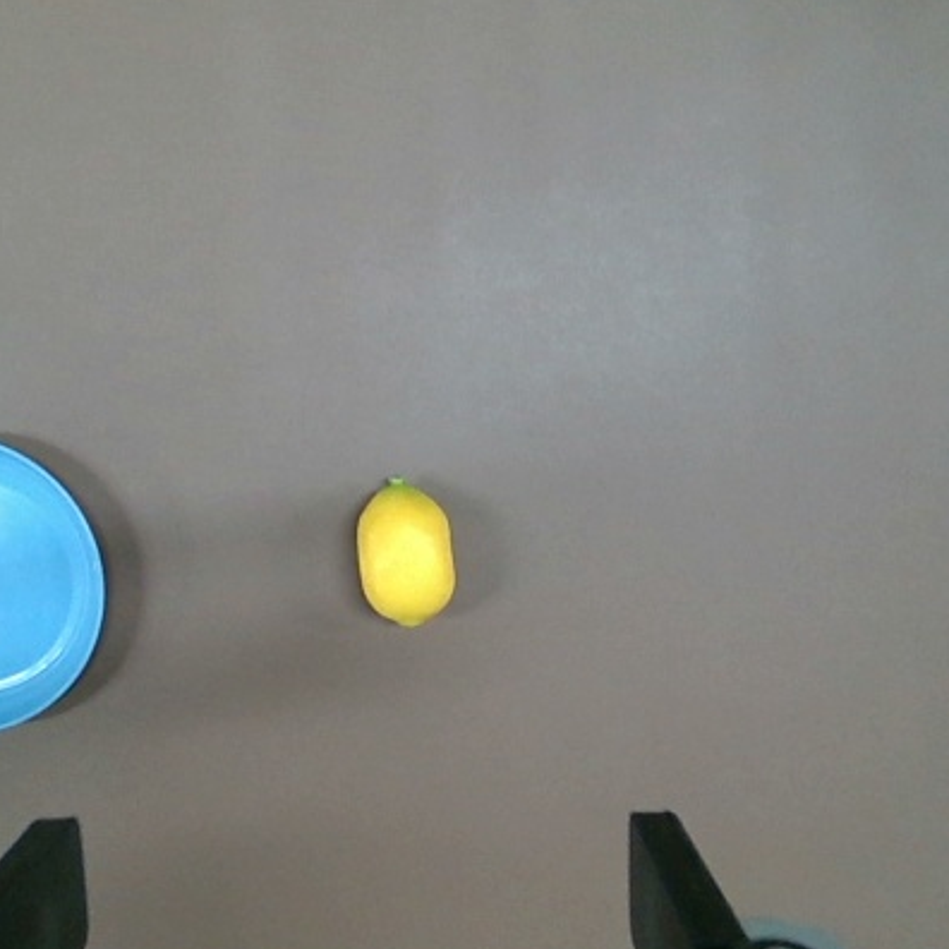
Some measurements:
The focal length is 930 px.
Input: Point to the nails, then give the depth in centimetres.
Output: not found
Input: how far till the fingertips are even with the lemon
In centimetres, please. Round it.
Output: 40 cm
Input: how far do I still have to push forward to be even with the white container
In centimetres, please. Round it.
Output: white container not found
